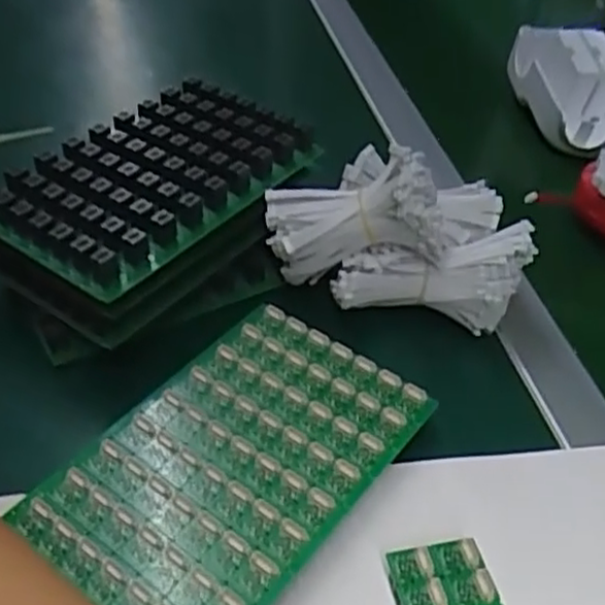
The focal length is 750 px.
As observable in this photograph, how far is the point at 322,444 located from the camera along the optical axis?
1.223 ft

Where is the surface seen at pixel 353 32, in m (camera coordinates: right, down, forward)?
(0.056, -0.299, 0.839)

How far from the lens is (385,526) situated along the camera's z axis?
360mm

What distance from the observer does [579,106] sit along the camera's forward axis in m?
0.64

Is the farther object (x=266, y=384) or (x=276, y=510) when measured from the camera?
(x=266, y=384)

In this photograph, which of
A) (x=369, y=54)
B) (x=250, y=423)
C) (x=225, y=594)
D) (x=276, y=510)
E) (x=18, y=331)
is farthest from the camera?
(x=369, y=54)

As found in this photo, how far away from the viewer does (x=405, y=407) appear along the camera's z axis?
0.39m

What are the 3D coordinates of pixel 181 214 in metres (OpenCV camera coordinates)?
(-0.067, -0.049, 0.417)

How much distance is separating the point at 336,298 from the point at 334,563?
0.523ft

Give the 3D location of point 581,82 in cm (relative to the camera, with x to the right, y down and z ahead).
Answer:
(22.7, -17.8, 62.0)

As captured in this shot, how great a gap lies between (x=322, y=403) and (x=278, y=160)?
16.4cm

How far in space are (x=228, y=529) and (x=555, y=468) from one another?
17.4 cm

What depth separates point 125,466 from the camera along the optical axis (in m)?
0.36

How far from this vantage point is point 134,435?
0.37 meters

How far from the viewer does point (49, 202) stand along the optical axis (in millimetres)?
410

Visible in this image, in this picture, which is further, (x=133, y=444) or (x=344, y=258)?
(x=344, y=258)

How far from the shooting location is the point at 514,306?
47.4cm

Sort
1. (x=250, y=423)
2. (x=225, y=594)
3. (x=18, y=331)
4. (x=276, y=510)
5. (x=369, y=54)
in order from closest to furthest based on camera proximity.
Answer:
(x=225, y=594)
(x=276, y=510)
(x=250, y=423)
(x=18, y=331)
(x=369, y=54)

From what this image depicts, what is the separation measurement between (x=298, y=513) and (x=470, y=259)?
191 millimetres

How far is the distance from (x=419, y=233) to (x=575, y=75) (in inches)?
12.27

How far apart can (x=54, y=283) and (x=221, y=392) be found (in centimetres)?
10.9

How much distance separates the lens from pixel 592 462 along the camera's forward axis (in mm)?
393

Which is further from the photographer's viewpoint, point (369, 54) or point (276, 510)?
point (369, 54)
